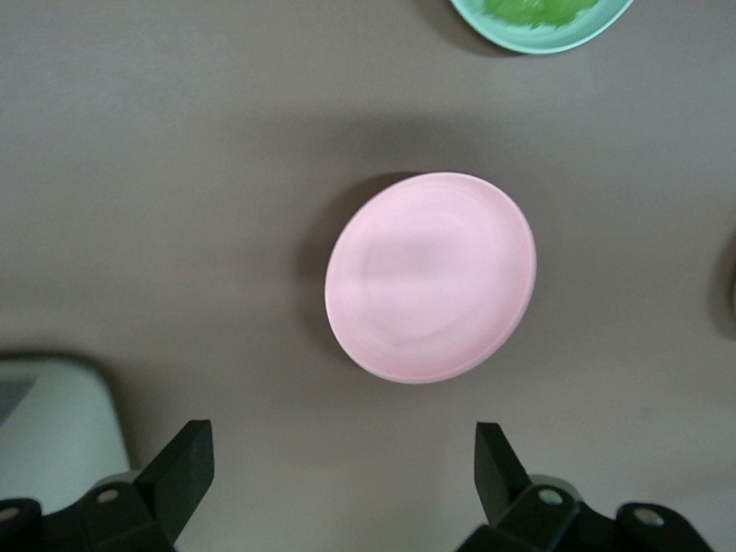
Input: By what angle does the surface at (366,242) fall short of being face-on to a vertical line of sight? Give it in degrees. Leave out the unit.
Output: 14
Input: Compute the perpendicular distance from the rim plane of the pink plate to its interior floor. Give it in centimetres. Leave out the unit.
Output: 2
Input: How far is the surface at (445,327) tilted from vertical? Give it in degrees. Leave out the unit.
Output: 78
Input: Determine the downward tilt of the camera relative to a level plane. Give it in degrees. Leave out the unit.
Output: 66
